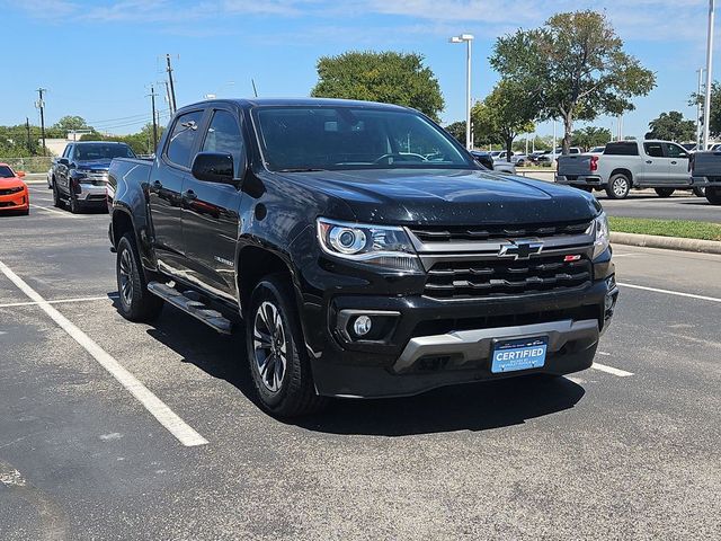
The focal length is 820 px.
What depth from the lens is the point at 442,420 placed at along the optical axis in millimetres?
4664

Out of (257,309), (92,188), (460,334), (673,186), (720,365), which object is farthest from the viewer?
(673,186)

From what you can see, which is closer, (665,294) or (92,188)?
(665,294)

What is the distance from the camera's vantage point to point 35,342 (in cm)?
672

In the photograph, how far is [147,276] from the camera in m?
7.05

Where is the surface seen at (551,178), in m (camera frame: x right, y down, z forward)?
(9.63, -4.63, 41.25)

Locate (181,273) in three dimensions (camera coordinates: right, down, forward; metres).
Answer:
(-1.35, 0.02, 6.17)

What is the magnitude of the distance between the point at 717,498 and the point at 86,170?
63.3 feet

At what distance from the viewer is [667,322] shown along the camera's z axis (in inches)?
288

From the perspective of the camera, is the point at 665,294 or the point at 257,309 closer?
the point at 257,309

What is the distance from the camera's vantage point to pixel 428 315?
3.96 metres

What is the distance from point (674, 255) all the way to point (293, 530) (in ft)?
33.5

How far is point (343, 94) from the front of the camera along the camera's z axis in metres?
79.1

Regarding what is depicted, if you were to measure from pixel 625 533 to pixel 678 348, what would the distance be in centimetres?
339

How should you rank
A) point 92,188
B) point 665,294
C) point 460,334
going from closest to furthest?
1. point 460,334
2. point 665,294
3. point 92,188

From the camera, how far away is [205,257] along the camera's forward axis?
221 inches

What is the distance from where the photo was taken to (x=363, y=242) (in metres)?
4.04

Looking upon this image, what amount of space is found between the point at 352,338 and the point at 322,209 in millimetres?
683

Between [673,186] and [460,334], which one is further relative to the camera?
[673,186]

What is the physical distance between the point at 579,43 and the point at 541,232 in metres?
43.3

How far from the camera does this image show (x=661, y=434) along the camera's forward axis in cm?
445

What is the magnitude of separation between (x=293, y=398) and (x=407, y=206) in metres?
1.24

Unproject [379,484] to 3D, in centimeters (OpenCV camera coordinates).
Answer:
(9, 99, 379)
